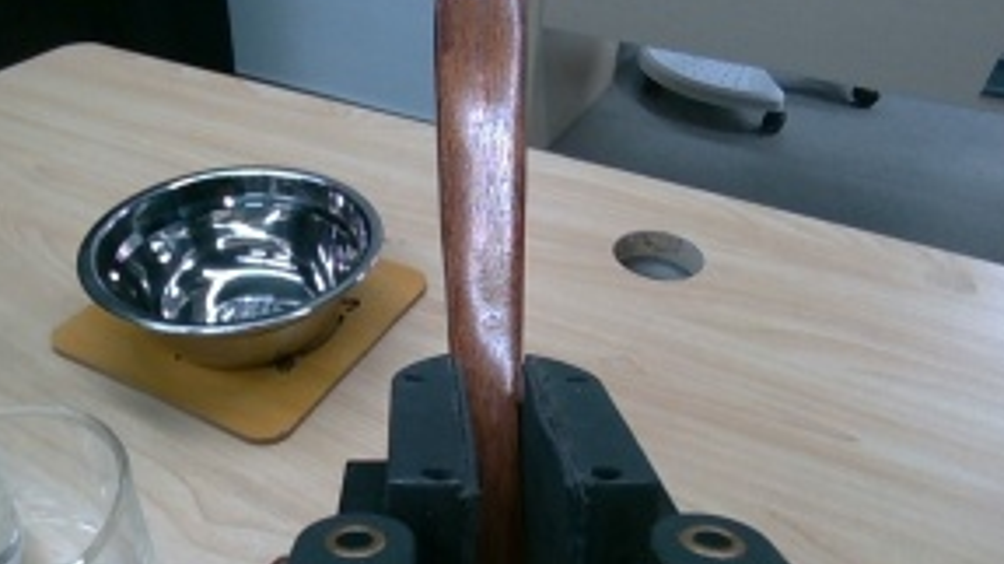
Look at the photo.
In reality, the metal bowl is 0.125 m wide.
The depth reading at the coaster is 0.333 m.
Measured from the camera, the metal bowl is 0.388 m away.
